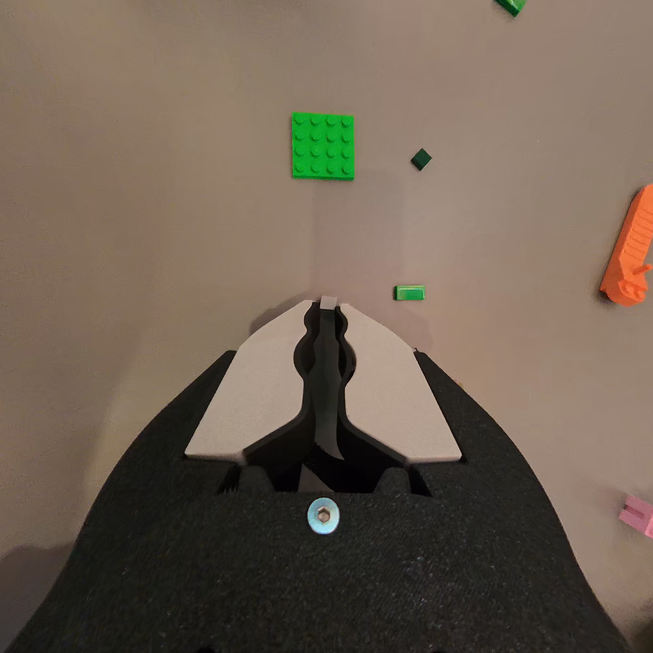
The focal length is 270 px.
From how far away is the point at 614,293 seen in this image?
0.504ft

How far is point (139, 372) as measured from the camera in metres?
0.137

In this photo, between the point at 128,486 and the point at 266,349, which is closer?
the point at 128,486

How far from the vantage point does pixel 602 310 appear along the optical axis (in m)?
0.162

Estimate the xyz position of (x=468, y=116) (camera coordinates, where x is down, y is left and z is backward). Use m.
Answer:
(-0.117, -0.079, -0.153)

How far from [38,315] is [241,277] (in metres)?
0.097

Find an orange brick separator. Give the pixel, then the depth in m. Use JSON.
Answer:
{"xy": [632, 247], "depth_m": 0.157}

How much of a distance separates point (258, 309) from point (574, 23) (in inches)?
9.59

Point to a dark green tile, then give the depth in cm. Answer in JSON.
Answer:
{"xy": [421, 159], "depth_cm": 14.7}

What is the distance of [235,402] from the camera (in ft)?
0.248

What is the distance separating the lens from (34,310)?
5.19 inches

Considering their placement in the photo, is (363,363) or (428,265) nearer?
(363,363)

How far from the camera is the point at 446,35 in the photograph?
0.494ft

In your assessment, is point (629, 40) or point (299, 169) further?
point (629, 40)

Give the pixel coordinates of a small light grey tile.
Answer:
(328, 302)

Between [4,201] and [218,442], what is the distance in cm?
16.7

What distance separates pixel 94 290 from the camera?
13.5 cm

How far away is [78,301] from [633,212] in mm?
306

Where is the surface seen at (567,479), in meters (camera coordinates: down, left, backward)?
(0.090, -0.142, -0.162)

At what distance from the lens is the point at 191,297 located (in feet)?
0.458
